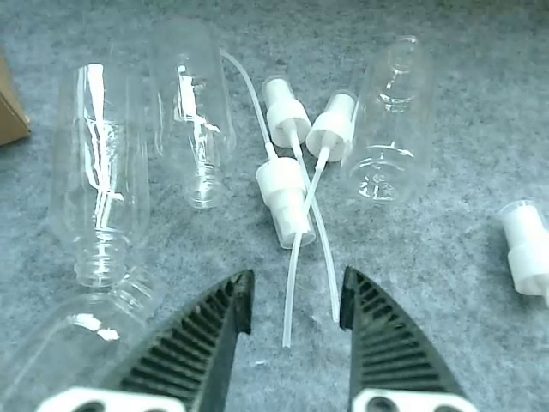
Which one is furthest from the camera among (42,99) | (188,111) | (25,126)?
(42,99)

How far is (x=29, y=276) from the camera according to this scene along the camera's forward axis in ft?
0.589

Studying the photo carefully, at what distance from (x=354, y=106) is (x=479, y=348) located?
149 mm

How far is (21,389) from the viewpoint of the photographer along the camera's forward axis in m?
0.154

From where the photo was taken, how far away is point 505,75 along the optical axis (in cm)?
25.8

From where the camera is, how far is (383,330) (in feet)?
0.329

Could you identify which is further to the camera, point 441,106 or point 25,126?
point 441,106

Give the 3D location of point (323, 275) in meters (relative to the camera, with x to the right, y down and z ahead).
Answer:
(0.019, 0.032, 0.182)

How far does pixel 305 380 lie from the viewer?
0.158m

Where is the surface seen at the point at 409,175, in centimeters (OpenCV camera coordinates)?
(6.9, -1.7, 21.3)

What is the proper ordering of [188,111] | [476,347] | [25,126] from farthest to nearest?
[25,126]
[188,111]
[476,347]

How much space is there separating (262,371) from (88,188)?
10.8 cm

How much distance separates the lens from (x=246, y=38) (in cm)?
27.4

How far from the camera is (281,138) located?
213 millimetres

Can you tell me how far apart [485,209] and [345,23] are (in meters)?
0.170

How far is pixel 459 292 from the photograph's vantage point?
0.179 m

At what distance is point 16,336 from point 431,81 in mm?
266

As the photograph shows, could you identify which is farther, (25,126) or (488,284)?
(25,126)

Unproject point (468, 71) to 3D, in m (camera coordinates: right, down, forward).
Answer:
(0.123, -0.090, 0.259)

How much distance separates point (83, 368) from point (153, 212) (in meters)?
0.076

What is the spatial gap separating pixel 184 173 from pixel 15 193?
0.310ft

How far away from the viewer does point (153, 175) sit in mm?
210

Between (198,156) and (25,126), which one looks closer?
(198,156)
